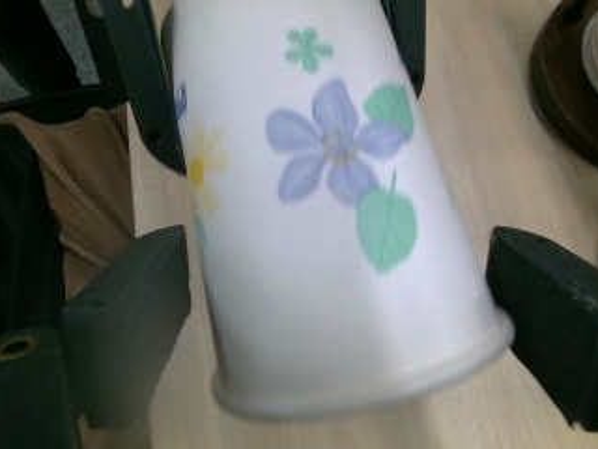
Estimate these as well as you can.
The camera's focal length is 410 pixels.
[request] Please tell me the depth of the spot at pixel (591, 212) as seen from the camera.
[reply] About 16.8 centimeters.
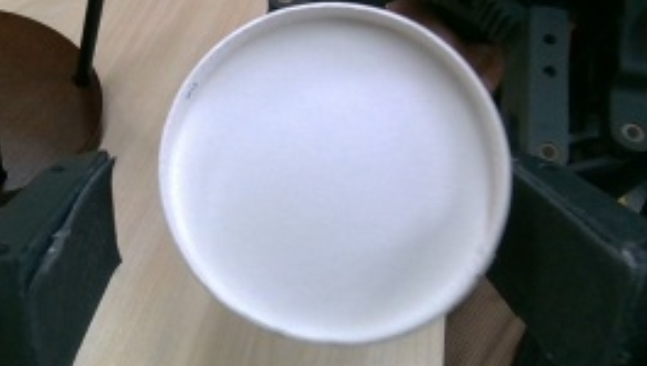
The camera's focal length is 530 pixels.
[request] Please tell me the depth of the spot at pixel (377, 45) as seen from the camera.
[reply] About 8.5 centimeters.
